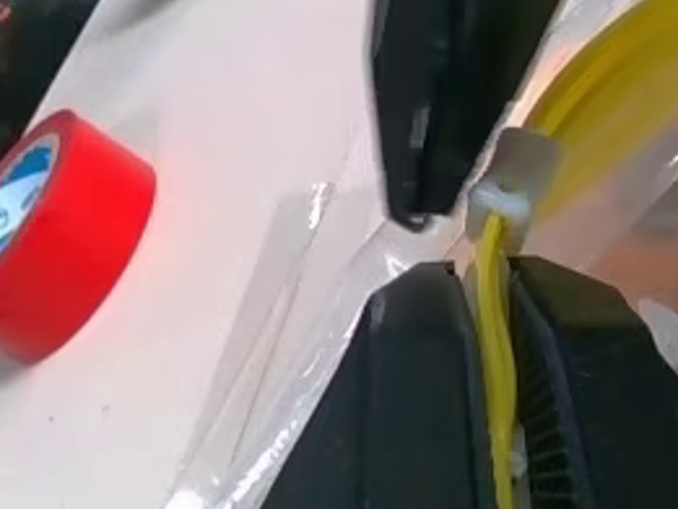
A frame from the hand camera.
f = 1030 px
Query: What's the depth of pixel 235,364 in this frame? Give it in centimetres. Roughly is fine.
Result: 33
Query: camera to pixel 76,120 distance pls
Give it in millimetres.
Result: 459
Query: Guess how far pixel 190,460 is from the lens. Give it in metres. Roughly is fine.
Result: 0.32
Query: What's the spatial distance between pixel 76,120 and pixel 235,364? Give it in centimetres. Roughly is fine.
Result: 18
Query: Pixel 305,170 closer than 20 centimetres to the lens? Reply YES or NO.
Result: NO
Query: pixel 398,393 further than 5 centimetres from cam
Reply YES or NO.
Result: YES
